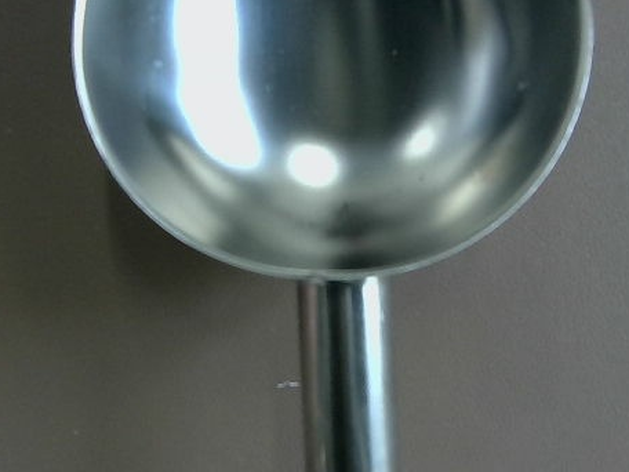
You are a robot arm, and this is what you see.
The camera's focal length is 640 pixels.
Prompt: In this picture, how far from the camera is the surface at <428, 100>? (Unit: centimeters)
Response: 13.9 centimeters

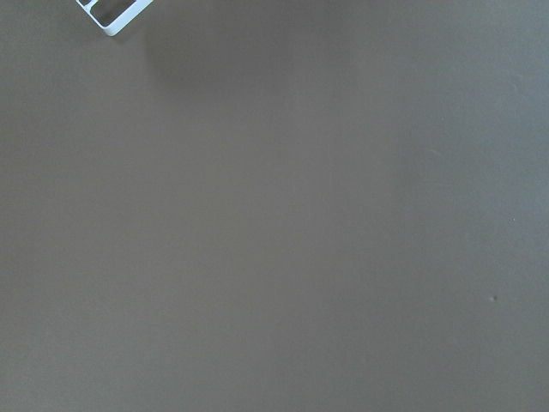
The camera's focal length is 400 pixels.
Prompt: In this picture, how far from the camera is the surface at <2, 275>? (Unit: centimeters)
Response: 33.3 centimeters

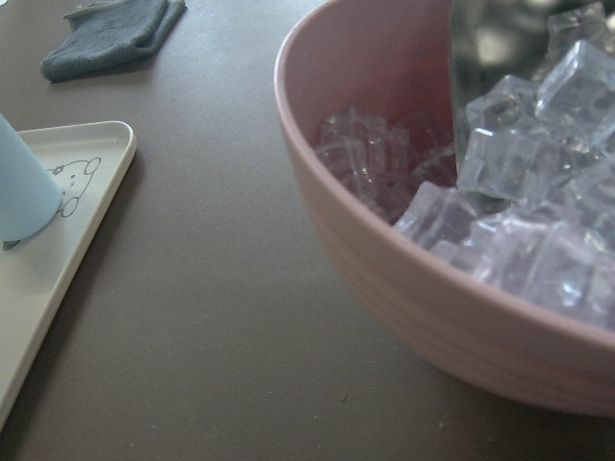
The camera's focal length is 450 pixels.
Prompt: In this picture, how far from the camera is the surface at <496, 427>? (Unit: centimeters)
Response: 18.4 centimeters

